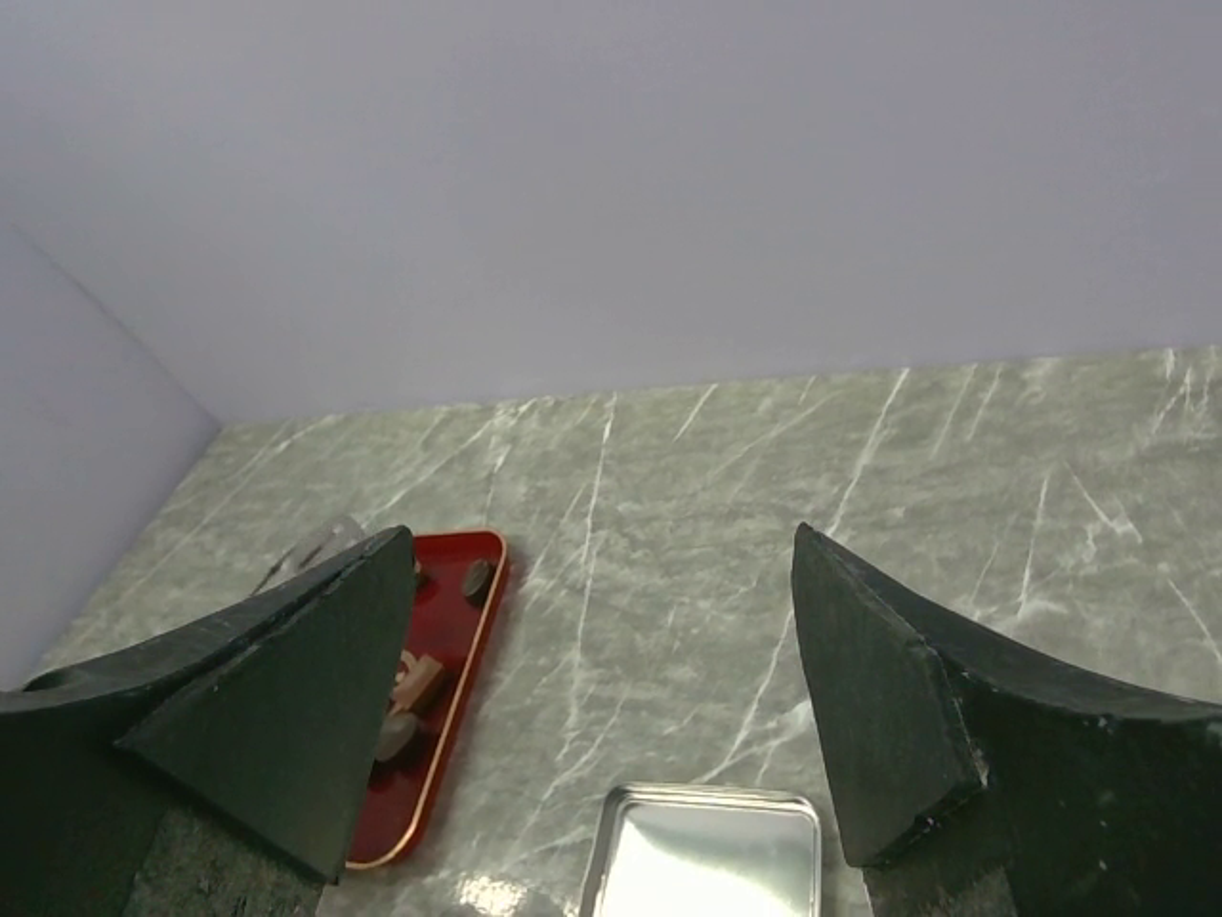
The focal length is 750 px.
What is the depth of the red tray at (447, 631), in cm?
52.8
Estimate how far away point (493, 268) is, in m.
0.61
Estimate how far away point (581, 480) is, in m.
0.60
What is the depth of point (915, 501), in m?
0.48
